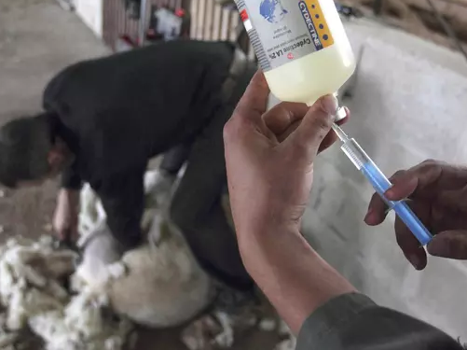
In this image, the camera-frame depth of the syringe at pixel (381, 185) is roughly 68.9 cm.
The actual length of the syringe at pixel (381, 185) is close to 14.0 cm.
